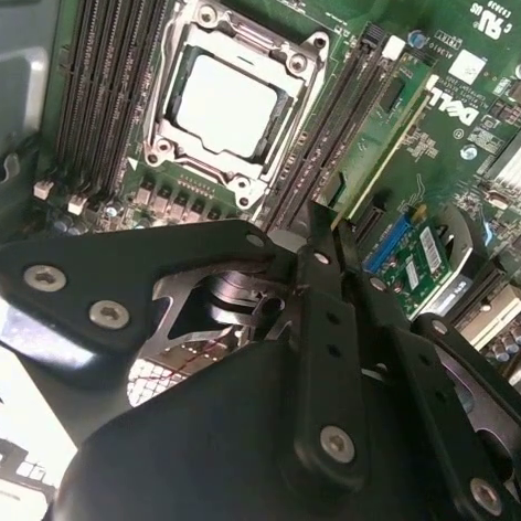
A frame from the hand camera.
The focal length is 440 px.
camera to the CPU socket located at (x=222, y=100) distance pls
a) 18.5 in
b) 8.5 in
b) 8.5 in
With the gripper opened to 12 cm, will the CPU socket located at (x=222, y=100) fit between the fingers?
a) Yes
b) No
a) Yes
